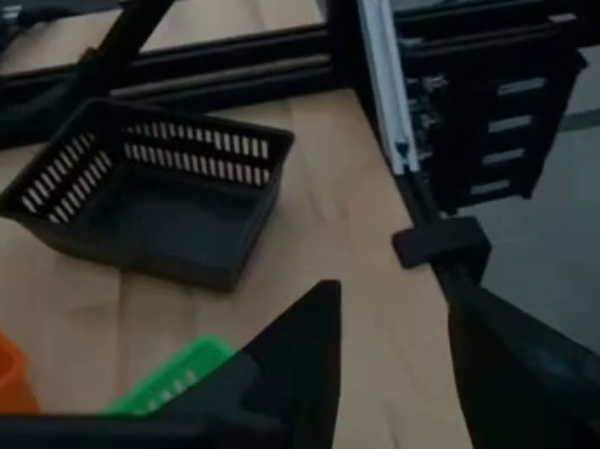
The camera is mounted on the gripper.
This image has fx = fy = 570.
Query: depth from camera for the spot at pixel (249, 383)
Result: Roughly 7 cm.
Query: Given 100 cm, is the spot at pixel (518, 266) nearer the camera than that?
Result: No.
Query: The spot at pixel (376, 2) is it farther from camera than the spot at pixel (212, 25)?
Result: No.
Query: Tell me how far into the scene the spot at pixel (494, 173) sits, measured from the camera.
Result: Around 59 cm.
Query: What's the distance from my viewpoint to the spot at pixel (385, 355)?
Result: Somewhere near 33 cm.
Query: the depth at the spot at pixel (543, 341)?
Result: That's 8 cm.
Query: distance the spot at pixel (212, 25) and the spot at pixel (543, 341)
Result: Close to 55 cm.
